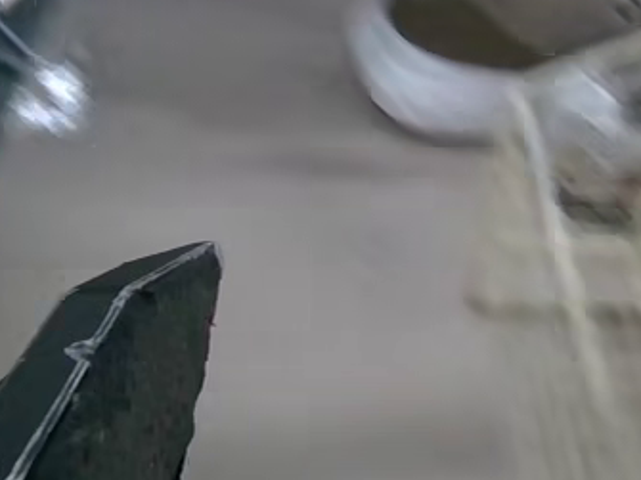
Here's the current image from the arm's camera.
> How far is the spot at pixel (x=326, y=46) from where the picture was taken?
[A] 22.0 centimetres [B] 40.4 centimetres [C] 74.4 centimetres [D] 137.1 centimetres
B
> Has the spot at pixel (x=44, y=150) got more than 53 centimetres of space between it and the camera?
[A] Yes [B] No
B
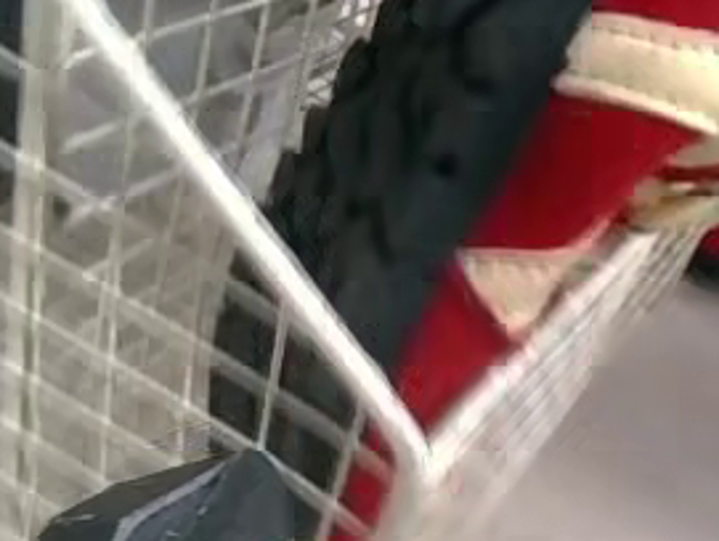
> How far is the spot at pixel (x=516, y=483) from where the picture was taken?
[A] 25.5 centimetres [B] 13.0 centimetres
A
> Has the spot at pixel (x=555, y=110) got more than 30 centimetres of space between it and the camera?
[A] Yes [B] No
B
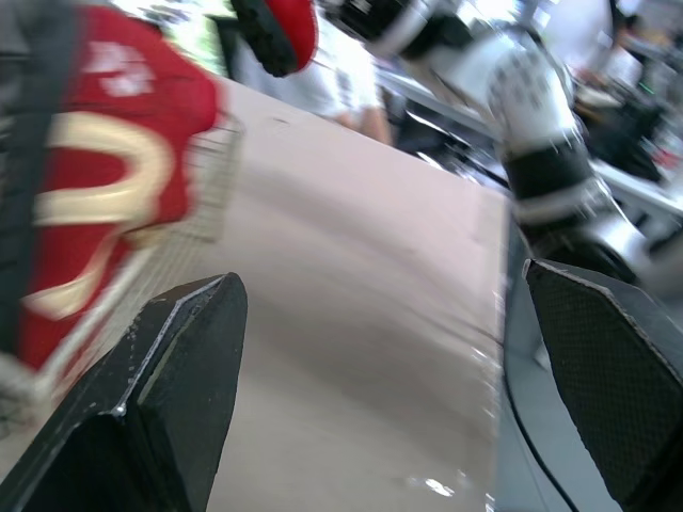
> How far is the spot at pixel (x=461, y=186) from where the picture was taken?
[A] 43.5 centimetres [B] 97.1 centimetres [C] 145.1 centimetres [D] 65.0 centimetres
D
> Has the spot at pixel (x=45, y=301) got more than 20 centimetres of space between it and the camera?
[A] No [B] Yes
A
